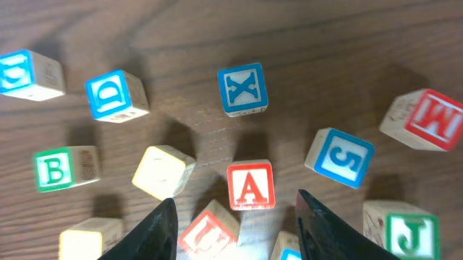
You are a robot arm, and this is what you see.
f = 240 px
Input: Seen from the camera, which direction should I sweep my arm to get from the yellow block @ (166, 166) over to the red-faced block @ (249, 174): left or right?
Output: right
Input: Would a rule saying the gripper must be to the right of the yellow block @ (166, 166), in the camera's view, be satisfied?
Output: yes
